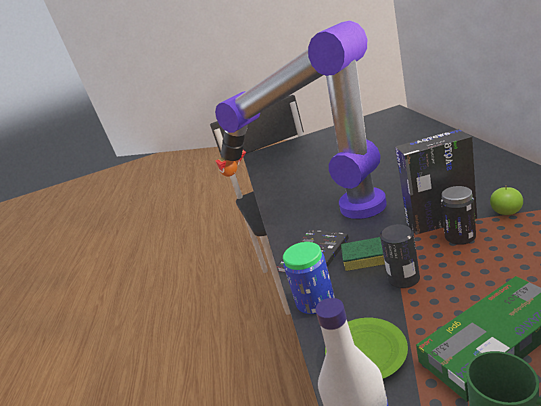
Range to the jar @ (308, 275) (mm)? 818 millimetres
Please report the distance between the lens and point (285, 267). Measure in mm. 844 millimetres
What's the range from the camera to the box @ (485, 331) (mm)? 665 millimetres
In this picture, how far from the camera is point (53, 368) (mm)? 2003 millimetres
